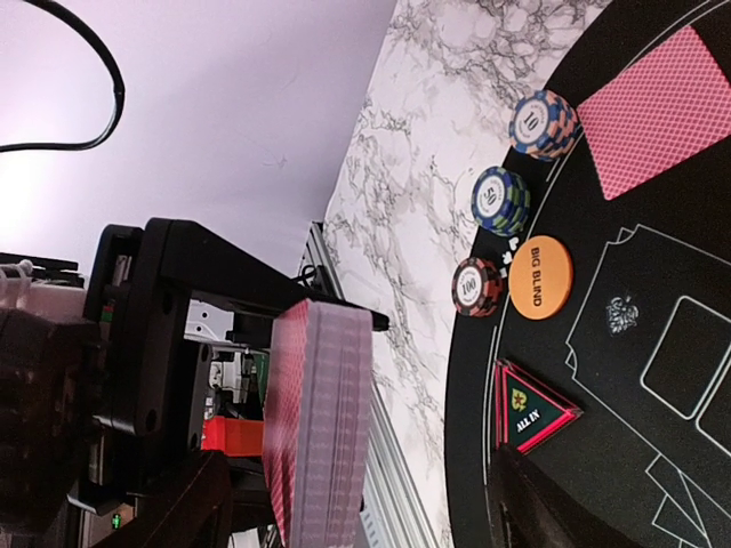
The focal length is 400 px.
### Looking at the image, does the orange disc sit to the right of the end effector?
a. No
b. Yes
b

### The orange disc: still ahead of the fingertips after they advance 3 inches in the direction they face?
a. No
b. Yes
b

